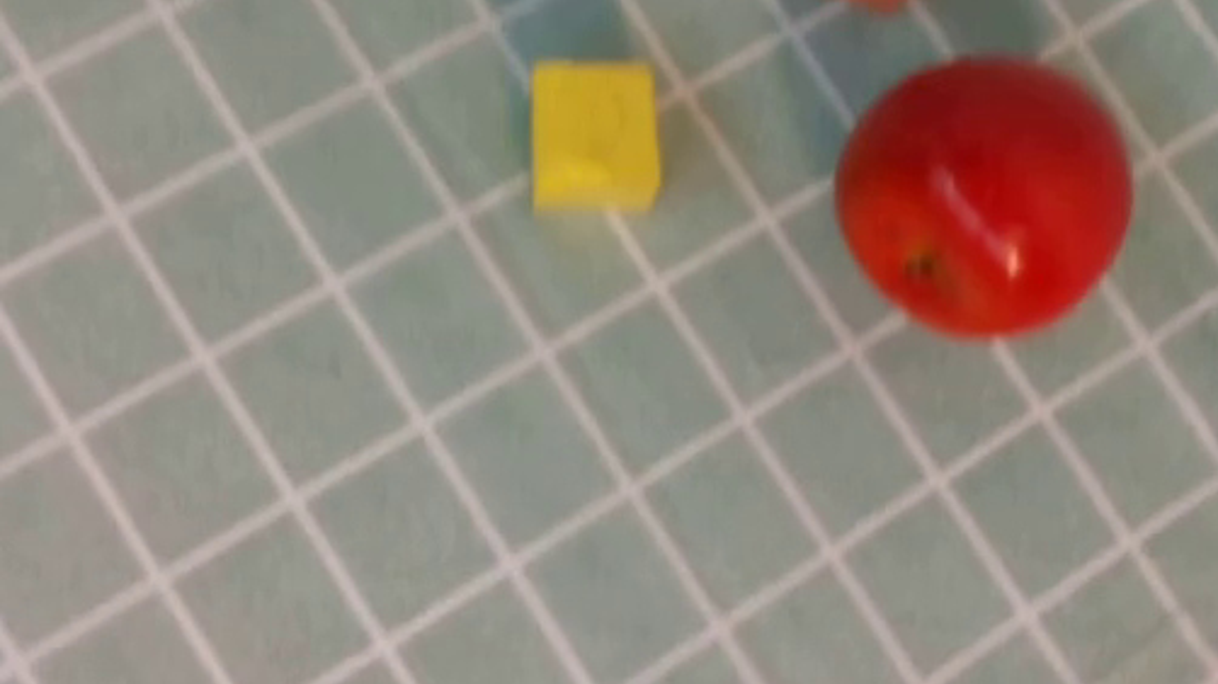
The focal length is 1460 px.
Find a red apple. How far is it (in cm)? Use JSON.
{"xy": [983, 180], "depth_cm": 39.6}
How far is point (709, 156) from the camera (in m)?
0.463
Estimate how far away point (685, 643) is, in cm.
43.1
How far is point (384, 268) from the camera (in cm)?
43.6
